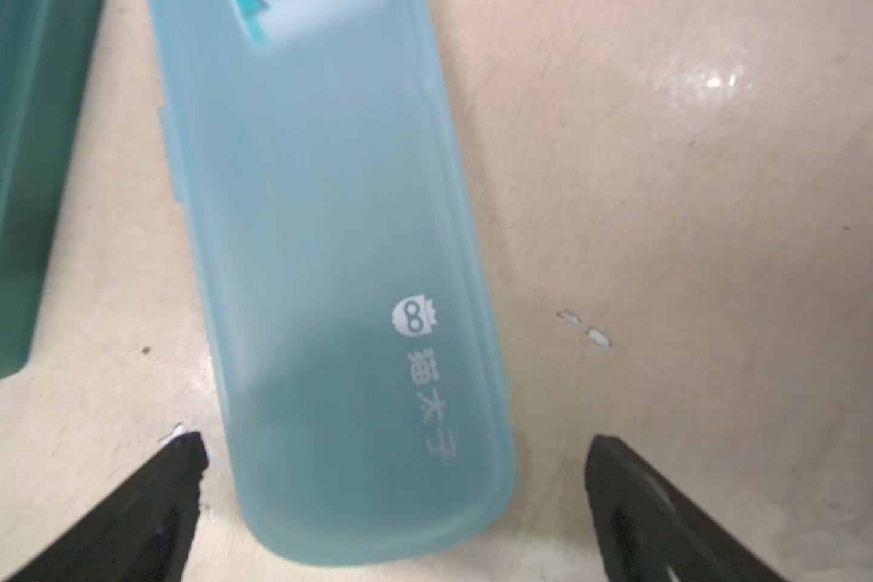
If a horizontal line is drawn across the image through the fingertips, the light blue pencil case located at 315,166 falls above it.
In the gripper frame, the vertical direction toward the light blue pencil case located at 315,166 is up.
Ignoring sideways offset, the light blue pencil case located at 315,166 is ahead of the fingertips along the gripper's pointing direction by 4.8 centimeters.
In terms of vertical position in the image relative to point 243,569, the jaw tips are further up.
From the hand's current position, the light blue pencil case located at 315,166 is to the left.
